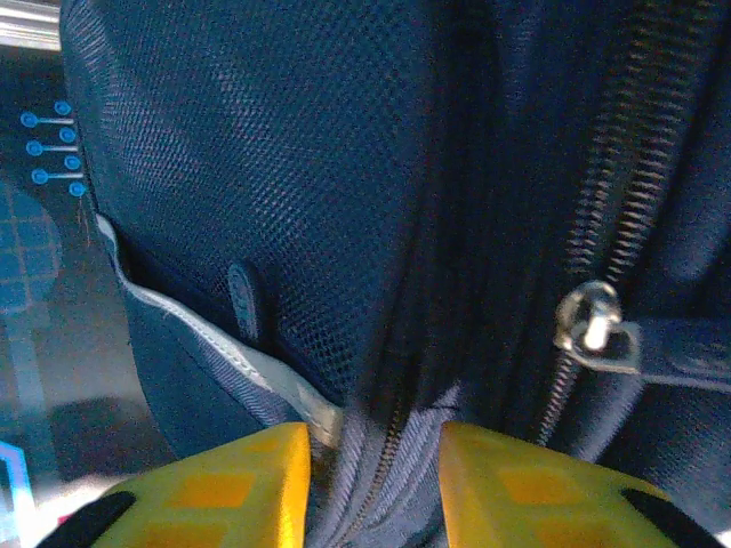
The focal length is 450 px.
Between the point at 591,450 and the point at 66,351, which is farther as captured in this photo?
the point at 66,351

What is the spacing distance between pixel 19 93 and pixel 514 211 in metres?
0.714

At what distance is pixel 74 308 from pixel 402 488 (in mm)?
643

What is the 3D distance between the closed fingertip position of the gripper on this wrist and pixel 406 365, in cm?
2.3

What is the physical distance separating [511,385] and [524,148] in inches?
1.73

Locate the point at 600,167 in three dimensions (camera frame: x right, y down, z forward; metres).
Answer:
(0.035, -0.017, 0.067)

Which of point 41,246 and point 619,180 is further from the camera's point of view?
point 41,246

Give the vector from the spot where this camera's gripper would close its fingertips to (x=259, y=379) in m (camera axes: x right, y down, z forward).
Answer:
(-0.026, -0.011, 0.010)

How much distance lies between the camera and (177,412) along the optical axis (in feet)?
0.532

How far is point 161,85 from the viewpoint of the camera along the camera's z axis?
4.75 inches

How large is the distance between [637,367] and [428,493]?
5.5 centimetres

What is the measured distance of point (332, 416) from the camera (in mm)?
83

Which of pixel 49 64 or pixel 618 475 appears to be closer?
pixel 618 475

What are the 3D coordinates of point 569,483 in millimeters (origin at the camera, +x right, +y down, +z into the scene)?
(30, 30, 65)

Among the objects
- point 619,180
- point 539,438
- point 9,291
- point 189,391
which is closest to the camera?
point 619,180

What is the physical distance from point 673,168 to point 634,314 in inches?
0.89

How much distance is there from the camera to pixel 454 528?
0.072m

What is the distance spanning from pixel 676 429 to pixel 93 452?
2.362ft

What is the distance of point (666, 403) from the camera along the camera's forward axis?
0.073 meters

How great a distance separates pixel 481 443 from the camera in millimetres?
78

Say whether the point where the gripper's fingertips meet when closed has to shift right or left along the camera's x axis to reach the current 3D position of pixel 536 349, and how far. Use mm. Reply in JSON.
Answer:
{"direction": "right", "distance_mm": 29}

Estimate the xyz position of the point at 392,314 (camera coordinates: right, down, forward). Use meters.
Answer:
(0.004, 0.006, 0.076)

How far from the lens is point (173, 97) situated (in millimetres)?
118

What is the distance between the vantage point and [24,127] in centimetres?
56.9

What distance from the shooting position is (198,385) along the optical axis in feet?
0.472

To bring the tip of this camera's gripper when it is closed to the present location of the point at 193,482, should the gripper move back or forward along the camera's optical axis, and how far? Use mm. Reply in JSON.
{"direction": "back", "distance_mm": 25}

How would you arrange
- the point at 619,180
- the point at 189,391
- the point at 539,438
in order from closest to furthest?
1. the point at 619,180
2. the point at 539,438
3. the point at 189,391
